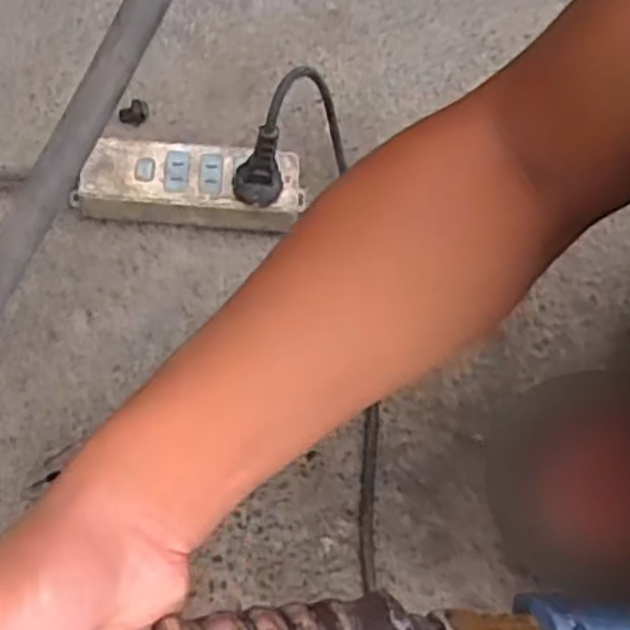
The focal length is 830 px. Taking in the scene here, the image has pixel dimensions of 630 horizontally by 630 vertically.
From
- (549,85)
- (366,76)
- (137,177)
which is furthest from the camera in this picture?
(366,76)

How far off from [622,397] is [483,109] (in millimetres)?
294

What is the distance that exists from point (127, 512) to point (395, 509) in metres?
0.249

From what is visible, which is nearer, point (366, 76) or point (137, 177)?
point (137, 177)

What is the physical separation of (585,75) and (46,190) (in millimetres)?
247

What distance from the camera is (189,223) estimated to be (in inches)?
23.03

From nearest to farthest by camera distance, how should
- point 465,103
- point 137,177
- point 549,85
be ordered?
1. point 549,85
2. point 465,103
3. point 137,177

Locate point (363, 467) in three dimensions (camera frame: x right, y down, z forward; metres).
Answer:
(0.028, 0.092, 0.546)

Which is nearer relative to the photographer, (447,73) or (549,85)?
(549,85)

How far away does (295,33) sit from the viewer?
2.203 ft

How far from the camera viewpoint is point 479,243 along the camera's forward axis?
356 millimetres

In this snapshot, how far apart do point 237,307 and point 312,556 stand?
0.716 feet

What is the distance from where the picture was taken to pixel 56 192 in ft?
1.298

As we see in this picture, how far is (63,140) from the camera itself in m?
0.393

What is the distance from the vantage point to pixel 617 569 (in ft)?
1.818

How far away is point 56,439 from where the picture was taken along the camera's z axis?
515mm

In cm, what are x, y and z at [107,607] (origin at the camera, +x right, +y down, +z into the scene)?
(-7.7, 10.5, 31.6)

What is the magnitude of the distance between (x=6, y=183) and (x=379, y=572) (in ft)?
1.177

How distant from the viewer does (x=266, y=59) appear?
658 mm

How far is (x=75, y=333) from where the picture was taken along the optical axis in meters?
0.546

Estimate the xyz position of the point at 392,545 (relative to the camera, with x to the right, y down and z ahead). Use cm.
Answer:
(4.3, 13.4, 53.3)

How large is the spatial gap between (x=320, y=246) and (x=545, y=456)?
286 millimetres
